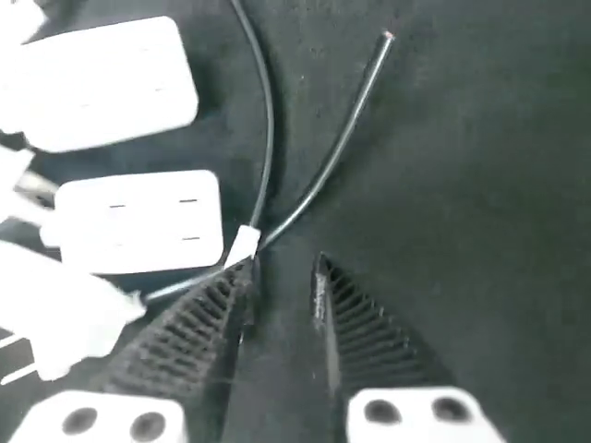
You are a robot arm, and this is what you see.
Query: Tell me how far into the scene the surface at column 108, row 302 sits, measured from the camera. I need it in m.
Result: In this image, the depth of the surface at column 108, row 302 is roughly 0.138 m.
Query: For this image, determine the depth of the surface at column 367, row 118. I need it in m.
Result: The estimated depth of the surface at column 367, row 118 from the camera is 0.144 m.
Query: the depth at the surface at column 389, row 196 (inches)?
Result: Along the camera's viewing axis, the surface at column 389, row 196 is 5.8 in out.
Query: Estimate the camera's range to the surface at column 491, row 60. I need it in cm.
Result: From where the picture was taken, the surface at column 491, row 60 is about 14.0 cm away.
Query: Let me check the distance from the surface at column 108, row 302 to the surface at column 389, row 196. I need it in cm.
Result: The surface at column 389, row 196 lies at a distance from the surface at column 108, row 302 of about 10.1 cm.
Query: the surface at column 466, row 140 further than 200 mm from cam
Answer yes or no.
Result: no
